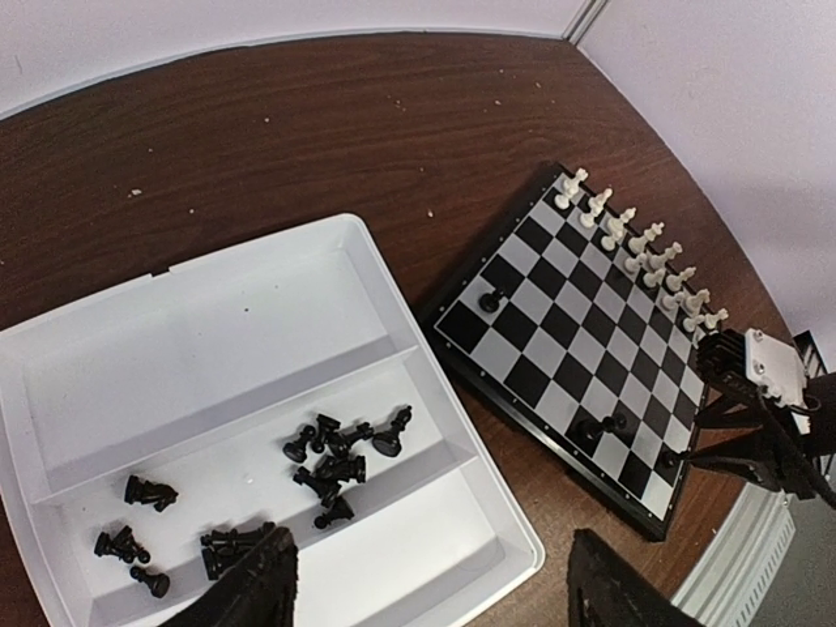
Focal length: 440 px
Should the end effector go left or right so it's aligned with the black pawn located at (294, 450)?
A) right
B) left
B
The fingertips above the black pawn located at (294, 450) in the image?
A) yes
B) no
B
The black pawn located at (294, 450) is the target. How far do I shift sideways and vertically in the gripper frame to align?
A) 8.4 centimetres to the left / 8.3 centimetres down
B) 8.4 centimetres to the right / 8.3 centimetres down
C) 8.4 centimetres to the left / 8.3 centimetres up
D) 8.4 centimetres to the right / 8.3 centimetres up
A
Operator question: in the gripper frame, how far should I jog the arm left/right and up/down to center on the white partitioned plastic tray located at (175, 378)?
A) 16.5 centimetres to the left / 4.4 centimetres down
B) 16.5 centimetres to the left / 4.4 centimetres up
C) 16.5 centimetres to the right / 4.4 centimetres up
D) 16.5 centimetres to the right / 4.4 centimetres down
A
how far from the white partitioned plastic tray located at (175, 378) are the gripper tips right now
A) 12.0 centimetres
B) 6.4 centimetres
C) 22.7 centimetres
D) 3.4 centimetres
C
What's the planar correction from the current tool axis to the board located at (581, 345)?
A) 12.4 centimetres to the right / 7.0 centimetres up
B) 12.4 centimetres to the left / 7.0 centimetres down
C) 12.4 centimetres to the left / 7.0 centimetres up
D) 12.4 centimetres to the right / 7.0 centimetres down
D
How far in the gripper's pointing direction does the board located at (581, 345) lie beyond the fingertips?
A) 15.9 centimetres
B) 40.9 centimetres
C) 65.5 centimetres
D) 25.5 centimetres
D
